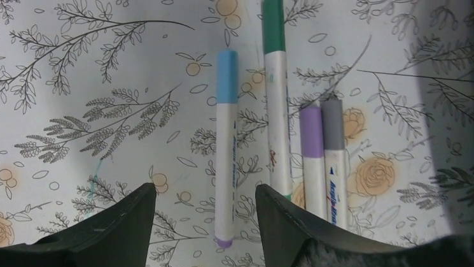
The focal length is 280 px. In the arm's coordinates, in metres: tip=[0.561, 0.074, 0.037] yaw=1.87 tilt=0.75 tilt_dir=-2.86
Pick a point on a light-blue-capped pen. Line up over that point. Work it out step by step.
Light-blue-capped pen: at (226, 146)
Going straight down, the gripper lands at: (205, 178)
Error right in the image ≈ 0.014 m
Error up in the image ≈ 0.021 m
Image right, in the arm's axes = (cos(yaw), sin(yaw)) = (cos(1.87), sin(1.87)) = (-0.295, 0.956)
Image up, in the arm's axes = (-sin(yaw), cos(yaw)) = (-0.956, -0.295)
Move = error right × image right + error up × image up = 0.014 × (-0.295, 0.956) + 0.021 × (-0.956, -0.295) = (-0.024, 0.007) m
Target = tip + move = (0.561, 0.074) + (-0.024, 0.007) = (0.537, 0.081) m
Distance to move = √((-0.024)² + 0.007²) = 0.025 m
Already lined up (within 0.02 m)? 0.025 ≥ 0.02, so no
